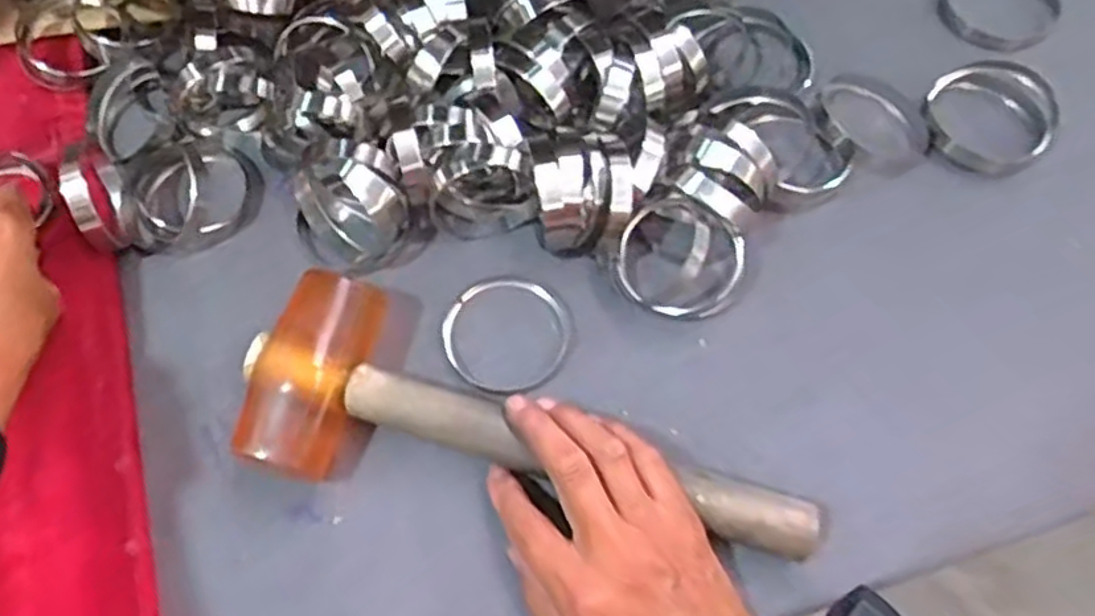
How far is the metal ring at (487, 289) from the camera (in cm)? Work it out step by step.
Edges: (440, 336), (573, 336)
Real size ≈ 7.8 cm
Size in the image = 573 - 440 = 133 px
Focal length ≈ 820 px
Distance = focal length * real size / size in the image = 820 * 7.8 / 133 = 48.1 cm
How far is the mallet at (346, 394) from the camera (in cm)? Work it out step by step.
Edges: (247, 352), (820, 544)
Real size ≈ 31.9 cm
Size in the image = sqrt((820 - 247)^2 + (544 - 352)^2) = 604 px
Distance = focal length * real size / size in the image = 820 * 31.9 / 604 = 43.3 cm
